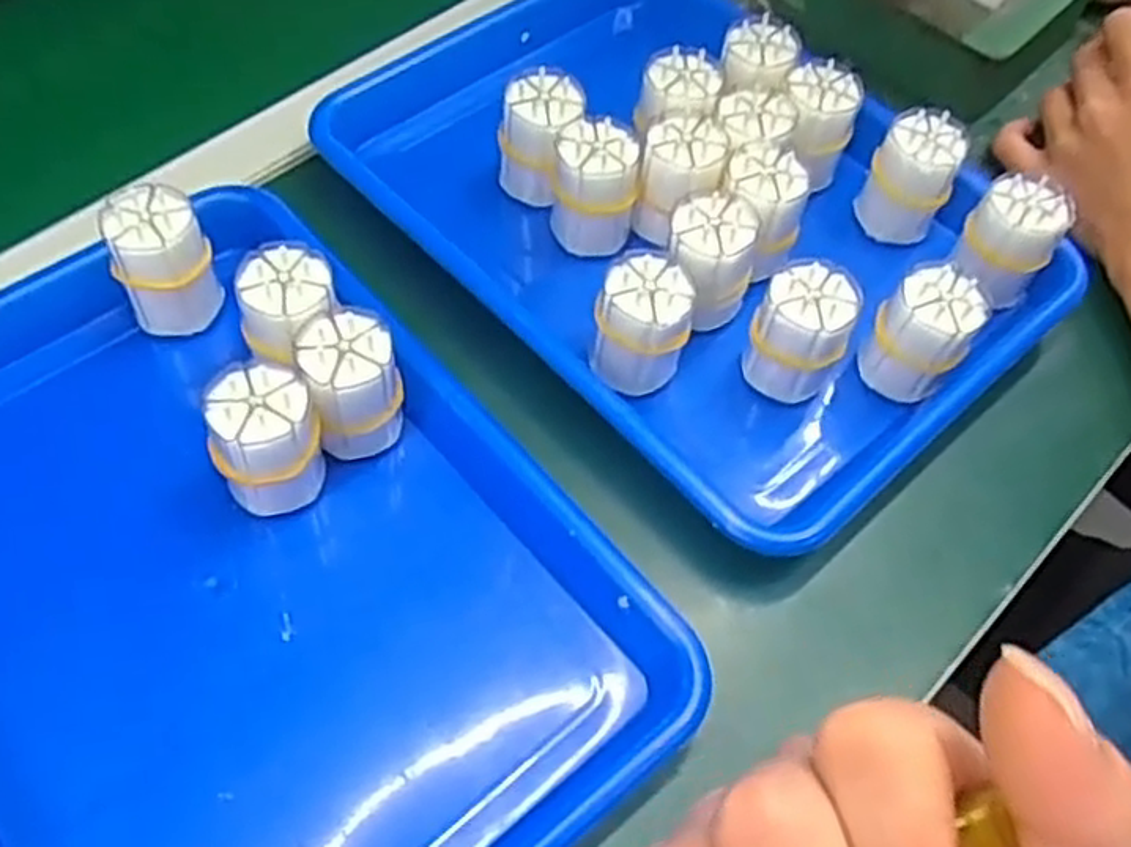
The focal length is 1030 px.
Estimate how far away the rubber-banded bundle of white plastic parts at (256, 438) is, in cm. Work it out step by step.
Opposite edges: (263, 362), (263, 517)
Physical size: about 6.1 cm
Size in pixels = 517 - 362 = 155 px
Distance = focal length * physical size / size in pixels = 1030 * 6.1 / 155 = 40.5 cm
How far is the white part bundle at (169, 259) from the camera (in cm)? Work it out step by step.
Opposite edges: (140, 183), (183, 336)
Physical size: about 6.9 cm
Size in pixels = sqrt((183 - 140)^2 + (336 - 183)^2) = 159 px
Distance = focal length * physical size / size in pixels = 1030 * 6.9 / 159 = 44.7 cm
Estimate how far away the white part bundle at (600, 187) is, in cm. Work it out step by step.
Opposite edges: (600, 119), (590, 258)
Physical size: about 6.6 cm
Size in pixels = sqrt((600 - 590)^2 + (258 - 119)^2) = 139 px
Distance = focal length * physical size / size in pixels = 1030 * 6.6 / 139 = 48.9 cm
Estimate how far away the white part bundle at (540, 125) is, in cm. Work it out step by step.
Opposite edges: (557, 69), (510, 197)
Physical size: about 6.6 cm
Size in pixels = sqrt((557 - 510)^2 + (197 - 69)^2) = 136 px
Distance = focal length * physical size / size in pixels = 1030 * 6.6 / 136 = 50.0 cm
